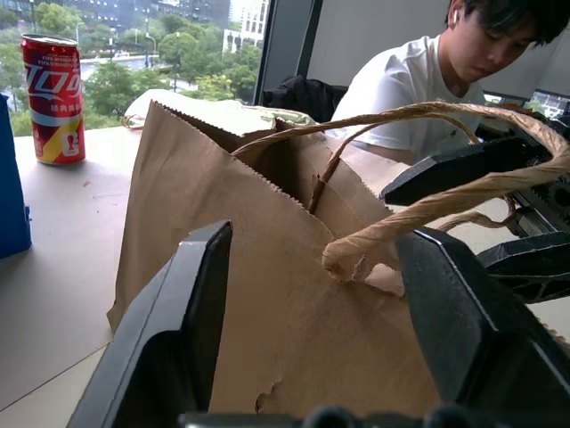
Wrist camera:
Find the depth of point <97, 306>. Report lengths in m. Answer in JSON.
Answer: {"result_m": 0.250}
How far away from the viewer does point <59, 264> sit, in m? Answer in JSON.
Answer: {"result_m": 0.280}
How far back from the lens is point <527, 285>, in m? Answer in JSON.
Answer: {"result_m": 0.131}
